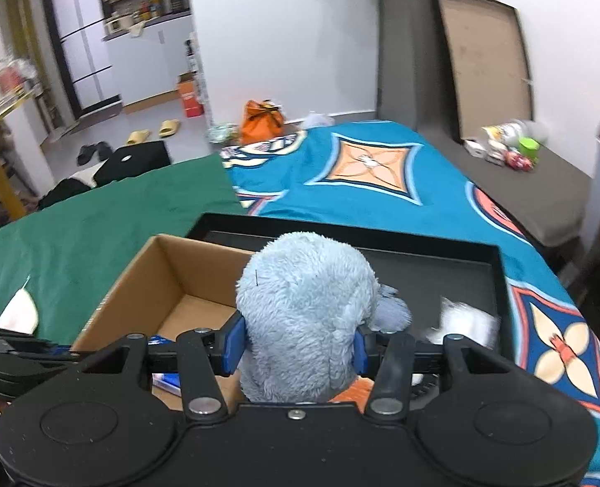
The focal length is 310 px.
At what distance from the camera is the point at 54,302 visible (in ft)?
1.20

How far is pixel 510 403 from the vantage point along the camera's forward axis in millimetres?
49

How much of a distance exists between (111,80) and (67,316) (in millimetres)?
3074

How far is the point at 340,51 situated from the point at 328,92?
9.40 inches

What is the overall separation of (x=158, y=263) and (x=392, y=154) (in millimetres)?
449

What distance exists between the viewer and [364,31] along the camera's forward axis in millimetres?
1298

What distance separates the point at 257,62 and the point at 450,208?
4.221 feet

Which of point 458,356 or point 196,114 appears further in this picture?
point 196,114

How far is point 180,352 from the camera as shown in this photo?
8.0cm

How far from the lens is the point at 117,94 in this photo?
8.108 ft

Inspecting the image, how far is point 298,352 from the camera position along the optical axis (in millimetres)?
110

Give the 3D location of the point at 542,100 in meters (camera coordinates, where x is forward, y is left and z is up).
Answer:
(0.623, -0.714, 0.417)

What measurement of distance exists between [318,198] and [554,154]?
732 millimetres

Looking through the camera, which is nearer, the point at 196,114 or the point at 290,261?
the point at 290,261

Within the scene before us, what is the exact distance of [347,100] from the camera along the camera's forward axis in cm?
156.3

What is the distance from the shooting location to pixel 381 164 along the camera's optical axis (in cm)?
53.0

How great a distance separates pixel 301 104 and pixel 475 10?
107.6 centimetres

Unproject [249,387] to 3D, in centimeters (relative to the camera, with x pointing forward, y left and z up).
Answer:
(12.3, 2.2, -6.3)

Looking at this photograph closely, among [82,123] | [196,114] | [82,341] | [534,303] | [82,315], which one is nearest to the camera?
[82,341]

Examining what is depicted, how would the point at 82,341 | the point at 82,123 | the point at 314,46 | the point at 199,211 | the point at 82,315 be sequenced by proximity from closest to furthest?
the point at 82,341 < the point at 82,315 < the point at 199,211 < the point at 314,46 < the point at 82,123

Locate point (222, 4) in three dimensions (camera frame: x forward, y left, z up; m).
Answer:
(1.070, 0.351, 1.093)

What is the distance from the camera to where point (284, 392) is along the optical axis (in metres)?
0.11

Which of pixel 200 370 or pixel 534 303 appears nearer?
pixel 200 370
